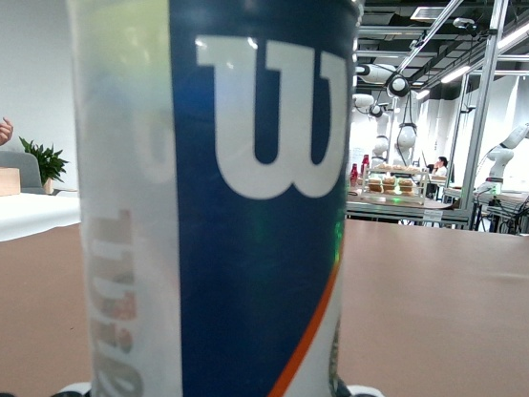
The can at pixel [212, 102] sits 12.9 centimetres from the gripper's fingertips.
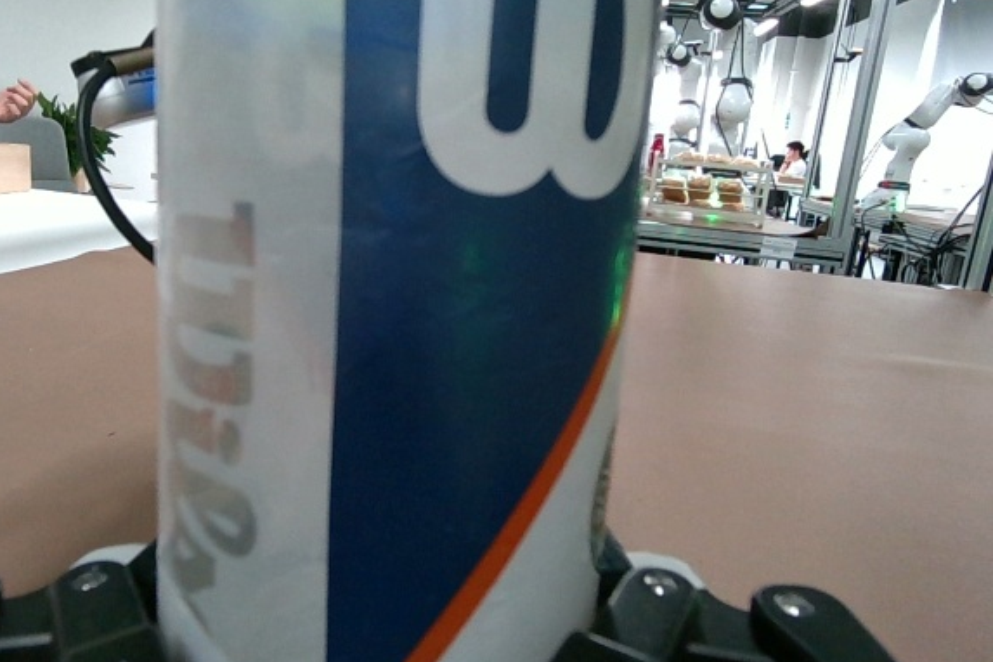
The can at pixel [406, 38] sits 12.9 centimetres from the gripper's fingertips.
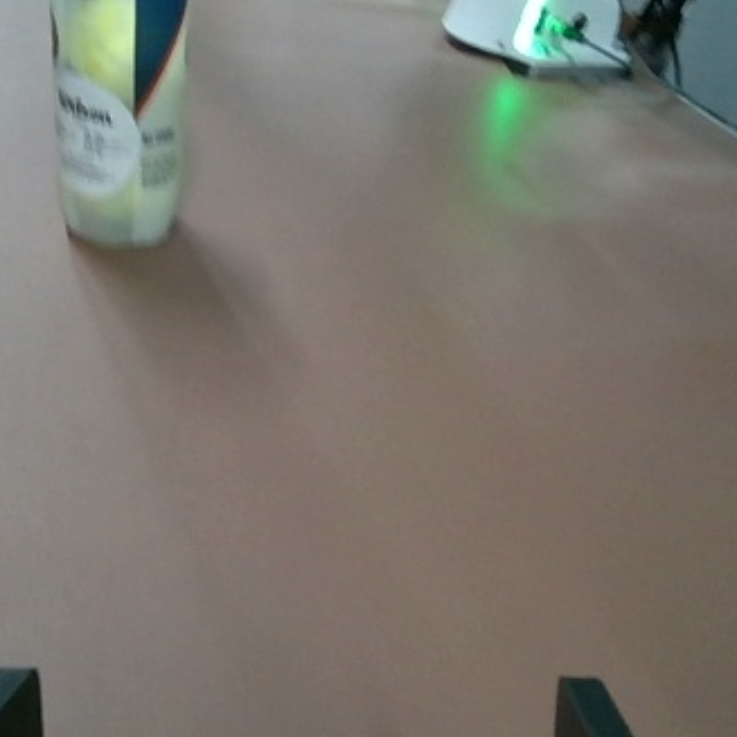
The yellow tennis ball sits 39.8 centimetres from the gripper's fingertips.
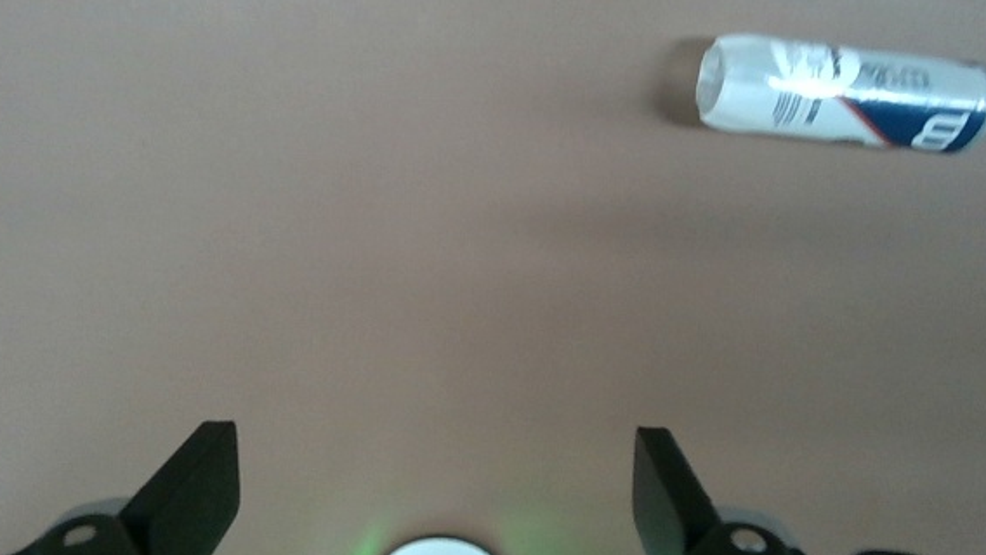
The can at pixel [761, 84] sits 44.2 centimetres from the gripper's fingertips.
